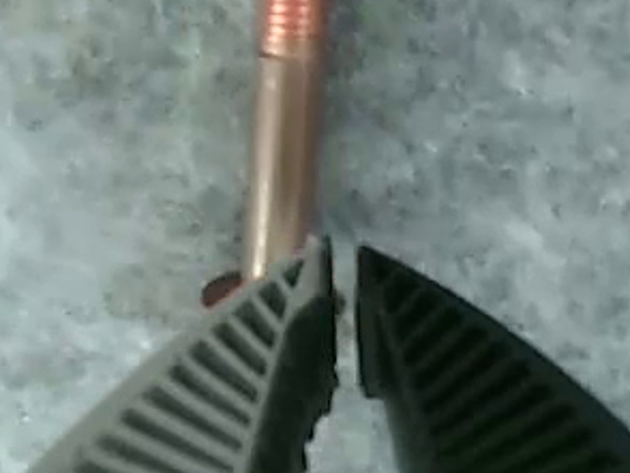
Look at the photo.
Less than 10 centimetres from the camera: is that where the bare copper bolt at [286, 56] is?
Nope.
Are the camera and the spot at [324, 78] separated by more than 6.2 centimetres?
Yep.
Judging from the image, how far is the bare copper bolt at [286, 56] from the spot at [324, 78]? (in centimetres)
Around 0.8 centimetres.
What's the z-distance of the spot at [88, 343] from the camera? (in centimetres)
Around 15.7 centimetres.
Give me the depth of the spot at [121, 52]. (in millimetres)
Around 137 millimetres.
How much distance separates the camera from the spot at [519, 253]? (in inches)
Around 5.6 inches.
